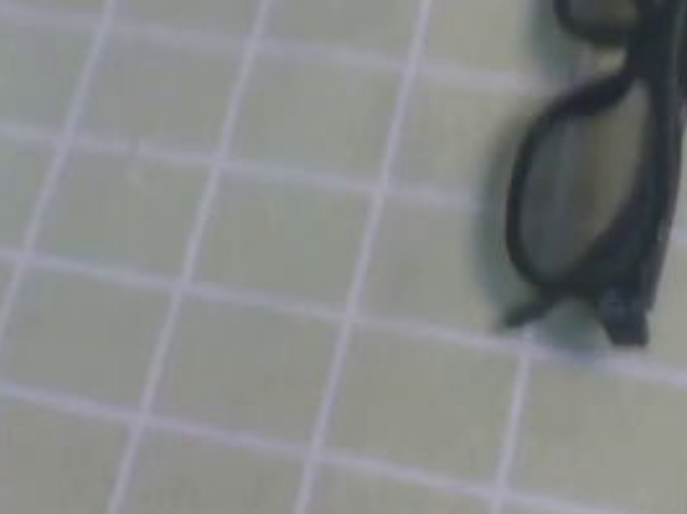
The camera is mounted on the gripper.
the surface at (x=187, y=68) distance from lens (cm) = 46.8
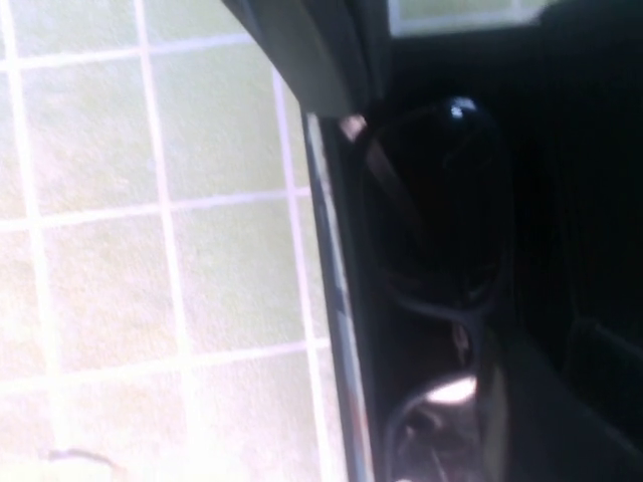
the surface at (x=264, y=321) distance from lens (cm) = 18.9
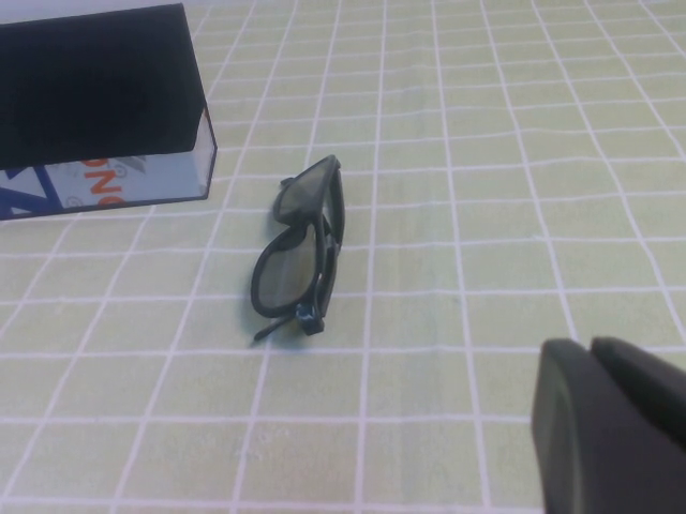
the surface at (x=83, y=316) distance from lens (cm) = 34.9
